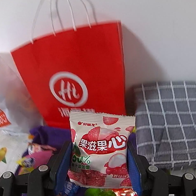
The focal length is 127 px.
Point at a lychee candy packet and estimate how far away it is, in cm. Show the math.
Position in the image: (100, 146)
Endpoints: (72, 148), (126, 151)
Span in pixels = √((126 - 72)² + (151 - 148)²) = 54 px
Real span ≈ 4.8 cm
Depth = focal length · real span / span in pixels = 127 · 4.8 / 54 = 11.3 cm
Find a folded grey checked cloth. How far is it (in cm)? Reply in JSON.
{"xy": [188, 122], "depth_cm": 25.6}
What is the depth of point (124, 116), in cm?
12.9
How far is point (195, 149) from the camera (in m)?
0.21
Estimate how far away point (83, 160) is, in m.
0.10
